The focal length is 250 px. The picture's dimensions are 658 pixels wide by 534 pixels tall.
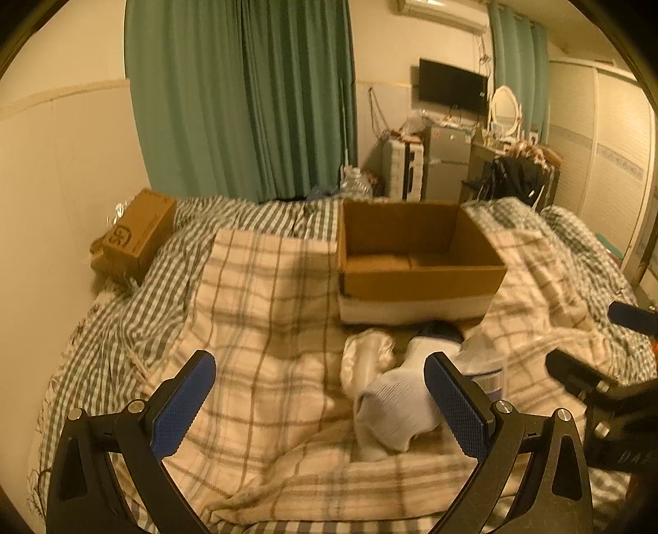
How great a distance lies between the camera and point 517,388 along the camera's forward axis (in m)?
0.21

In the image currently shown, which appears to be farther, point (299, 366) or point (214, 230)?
point (214, 230)

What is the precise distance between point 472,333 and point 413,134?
200.3cm

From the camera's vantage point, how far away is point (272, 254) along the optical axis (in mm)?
457

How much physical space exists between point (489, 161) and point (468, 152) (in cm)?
23.5

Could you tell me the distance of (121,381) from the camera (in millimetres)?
248

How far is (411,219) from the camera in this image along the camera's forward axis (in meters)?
0.41

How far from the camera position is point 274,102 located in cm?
179.4

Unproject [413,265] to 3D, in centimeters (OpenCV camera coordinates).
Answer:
(16.5, -2.7, 42.5)

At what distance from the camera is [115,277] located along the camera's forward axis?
45.1 cm

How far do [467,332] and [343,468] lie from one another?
26.4 centimetres

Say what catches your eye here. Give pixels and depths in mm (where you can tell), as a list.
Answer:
- open cardboard box (415,263)
- plaid blanket (263,328): 360 mm

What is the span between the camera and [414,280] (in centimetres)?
26.5

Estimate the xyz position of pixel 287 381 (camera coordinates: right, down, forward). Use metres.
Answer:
(-0.039, 0.121, 0.288)

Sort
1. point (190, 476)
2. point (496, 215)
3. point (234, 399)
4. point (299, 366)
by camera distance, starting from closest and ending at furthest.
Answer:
point (190, 476)
point (234, 399)
point (299, 366)
point (496, 215)

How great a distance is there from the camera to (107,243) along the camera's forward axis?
373 millimetres

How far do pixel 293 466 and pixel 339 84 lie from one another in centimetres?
245.6

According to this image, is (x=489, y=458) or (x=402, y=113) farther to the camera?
(x=402, y=113)
